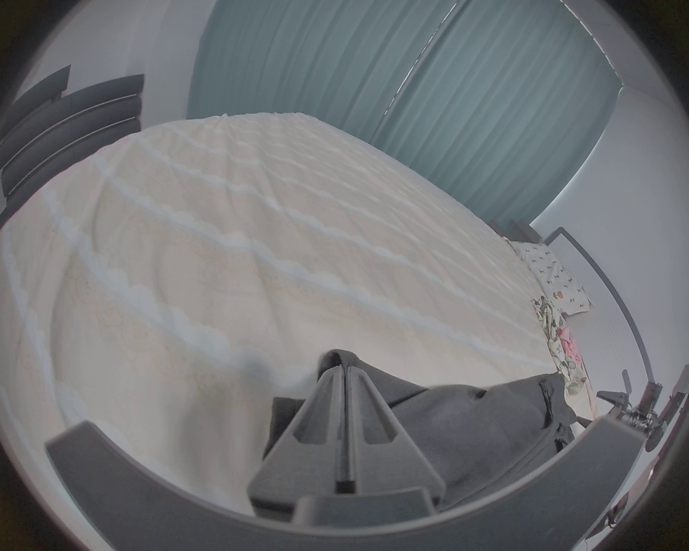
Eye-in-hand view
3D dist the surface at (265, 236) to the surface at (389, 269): 13.2 centimeters
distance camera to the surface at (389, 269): 20.2 centimeters
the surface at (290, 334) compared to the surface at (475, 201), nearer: The surface at (290, 334)
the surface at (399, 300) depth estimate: 17.8 centimeters
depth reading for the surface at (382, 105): 95.4 centimeters
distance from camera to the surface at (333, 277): 15.9 centimeters
